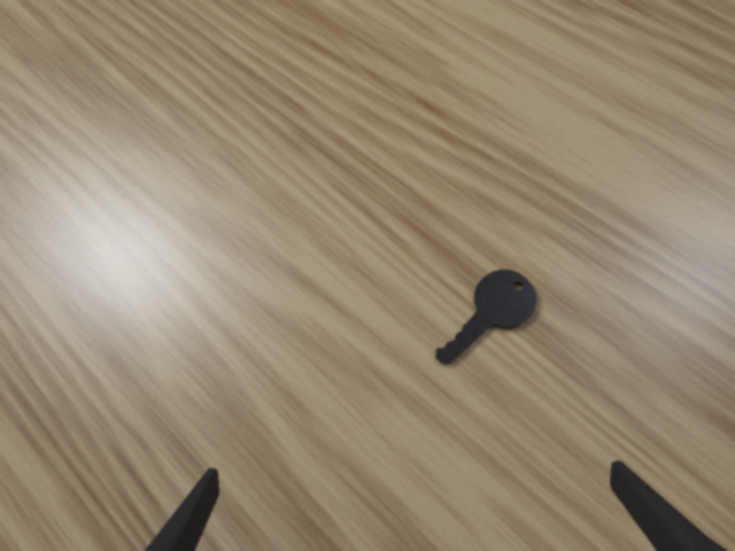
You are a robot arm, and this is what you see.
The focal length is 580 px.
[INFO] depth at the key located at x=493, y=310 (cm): 23.6
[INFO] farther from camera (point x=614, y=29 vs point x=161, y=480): point x=614, y=29
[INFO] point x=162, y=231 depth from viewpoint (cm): 27.2
